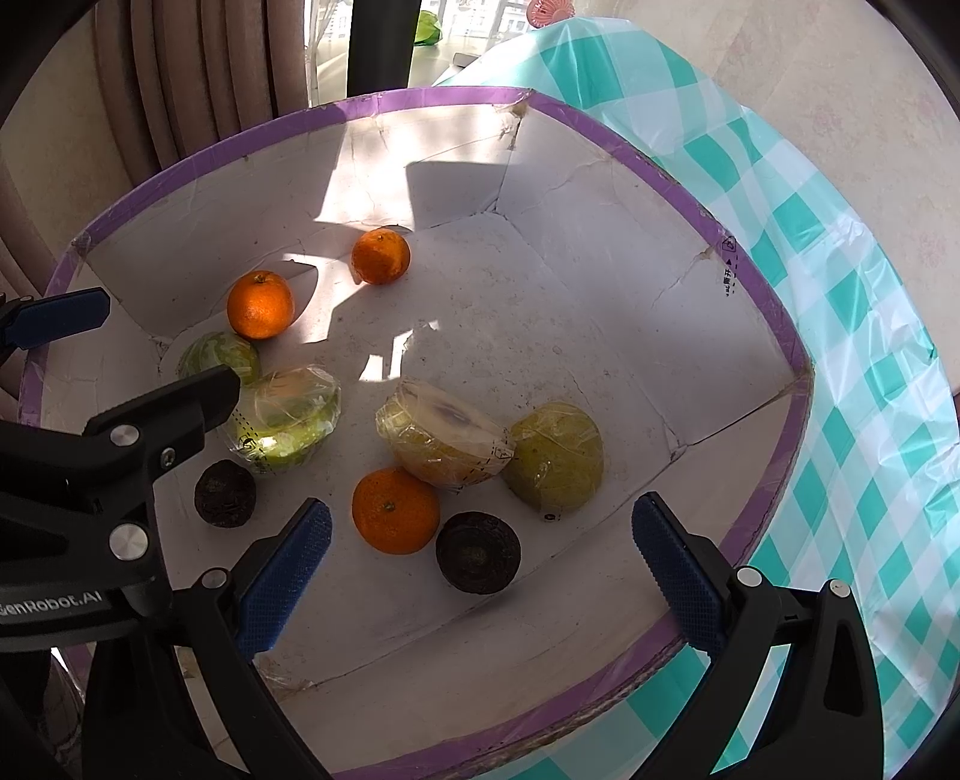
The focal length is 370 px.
If an object at the centre and the bagged green cabbage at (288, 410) were listed from left to right, would the bagged green cabbage be listed after or before the centre object?
before
Is the horizontal gap from the bagged green cabbage to the left edge bigger than half the image width?
no
